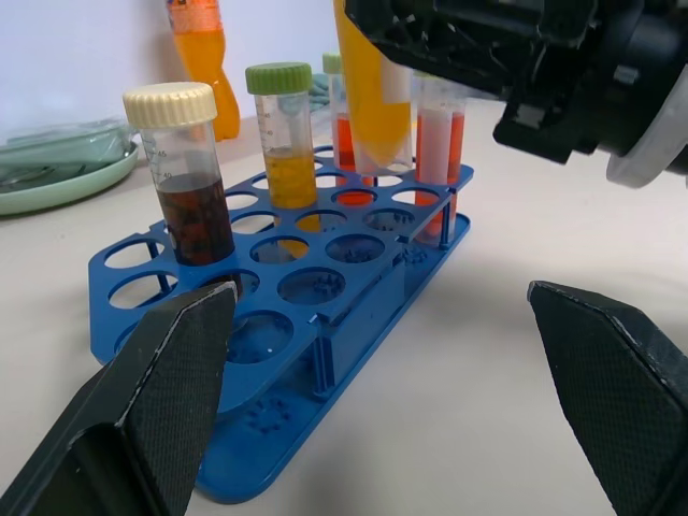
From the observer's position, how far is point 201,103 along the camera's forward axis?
6.63 inches

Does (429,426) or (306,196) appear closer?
(429,426)

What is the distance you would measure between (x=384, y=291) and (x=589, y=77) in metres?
0.12

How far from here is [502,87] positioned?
0.15 m

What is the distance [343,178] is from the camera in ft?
0.97

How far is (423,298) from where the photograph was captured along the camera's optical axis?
24.5cm

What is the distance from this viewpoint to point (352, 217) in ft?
0.77

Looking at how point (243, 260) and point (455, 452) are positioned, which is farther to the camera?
point (243, 260)

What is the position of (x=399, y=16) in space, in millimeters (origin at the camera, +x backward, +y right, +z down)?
(-139, 18, -79)

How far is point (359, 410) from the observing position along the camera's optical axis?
0.18 m

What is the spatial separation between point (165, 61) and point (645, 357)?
26.21 inches

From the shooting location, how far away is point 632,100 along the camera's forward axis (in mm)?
132

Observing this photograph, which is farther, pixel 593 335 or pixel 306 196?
pixel 306 196

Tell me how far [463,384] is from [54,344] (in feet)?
0.69

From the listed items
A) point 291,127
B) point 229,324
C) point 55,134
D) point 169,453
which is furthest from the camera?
point 55,134

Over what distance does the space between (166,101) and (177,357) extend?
124 millimetres

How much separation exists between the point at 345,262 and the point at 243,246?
0.06 m

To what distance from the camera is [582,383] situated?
0.08 m

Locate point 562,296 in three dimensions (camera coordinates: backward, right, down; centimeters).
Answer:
(-8.7, 4.5, 0.8)

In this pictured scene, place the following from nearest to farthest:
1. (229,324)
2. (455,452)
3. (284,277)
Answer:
(229,324) < (455,452) < (284,277)

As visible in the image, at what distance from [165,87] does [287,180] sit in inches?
3.40

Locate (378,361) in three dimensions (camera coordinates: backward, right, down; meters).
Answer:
(-0.202, 0.017, 0.049)

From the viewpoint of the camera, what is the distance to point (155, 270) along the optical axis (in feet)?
0.65
